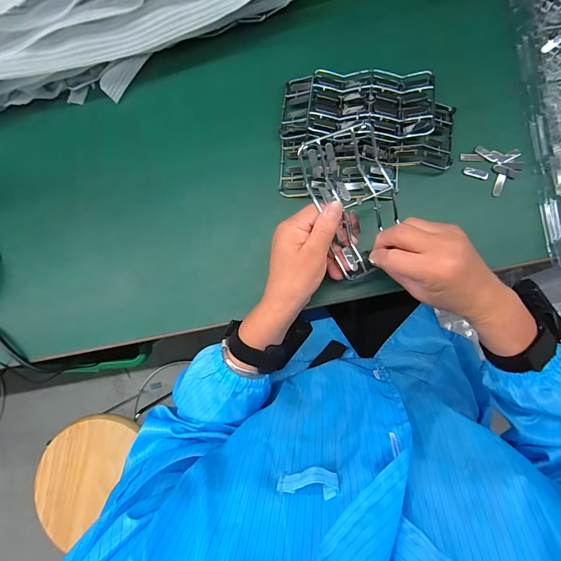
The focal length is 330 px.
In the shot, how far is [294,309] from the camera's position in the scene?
1.123 ft

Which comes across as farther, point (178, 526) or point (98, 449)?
point (98, 449)

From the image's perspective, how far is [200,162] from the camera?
468mm

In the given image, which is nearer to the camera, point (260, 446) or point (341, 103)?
point (260, 446)

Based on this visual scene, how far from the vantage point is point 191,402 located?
1.228 ft

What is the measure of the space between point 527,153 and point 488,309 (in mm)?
220

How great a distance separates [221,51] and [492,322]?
1.581 feet

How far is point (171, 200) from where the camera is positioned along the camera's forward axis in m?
0.468

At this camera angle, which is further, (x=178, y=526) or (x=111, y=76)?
(x=111, y=76)

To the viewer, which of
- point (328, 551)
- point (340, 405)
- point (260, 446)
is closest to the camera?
point (328, 551)

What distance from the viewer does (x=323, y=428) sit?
0.289 metres

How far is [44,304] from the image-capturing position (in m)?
0.493

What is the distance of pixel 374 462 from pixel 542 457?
7.92 inches

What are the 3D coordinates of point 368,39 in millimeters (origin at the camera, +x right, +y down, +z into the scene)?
(118, -323, 423)

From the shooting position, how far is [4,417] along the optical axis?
1.372 metres

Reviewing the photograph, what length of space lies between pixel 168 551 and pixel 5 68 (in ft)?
1.759

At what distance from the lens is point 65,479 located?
0.806 metres

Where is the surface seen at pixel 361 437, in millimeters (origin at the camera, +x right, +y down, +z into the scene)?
(64, 122, 262)

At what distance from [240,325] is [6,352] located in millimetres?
353

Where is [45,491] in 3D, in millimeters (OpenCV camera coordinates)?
(-520, 468, 805)

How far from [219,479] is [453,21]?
56.7 centimetres

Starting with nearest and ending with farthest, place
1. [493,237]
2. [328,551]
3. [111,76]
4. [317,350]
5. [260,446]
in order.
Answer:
[328,551] < [260,446] < [493,237] < [111,76] < [317,350]

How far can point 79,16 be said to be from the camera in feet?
1.250
